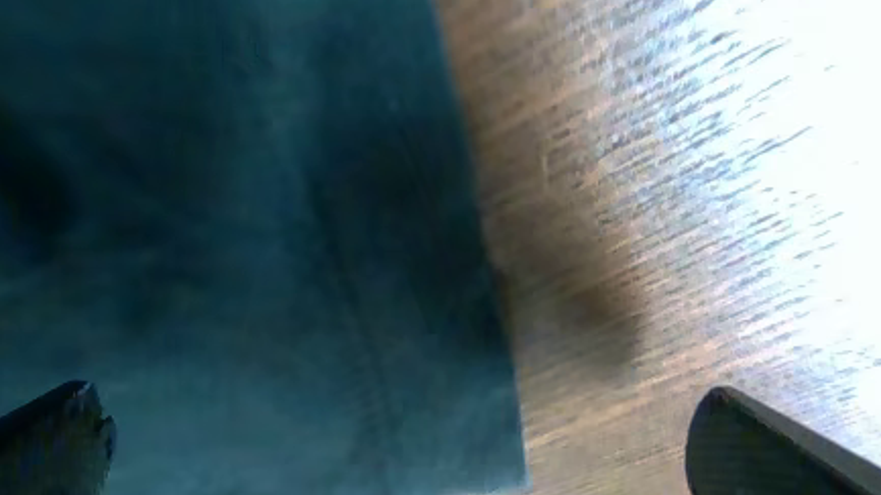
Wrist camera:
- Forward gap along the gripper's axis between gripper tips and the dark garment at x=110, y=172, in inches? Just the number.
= 0.5
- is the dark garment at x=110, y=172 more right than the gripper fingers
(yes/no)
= No.
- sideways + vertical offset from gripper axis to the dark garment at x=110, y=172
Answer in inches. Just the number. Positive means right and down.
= [-1.6, -1.3]
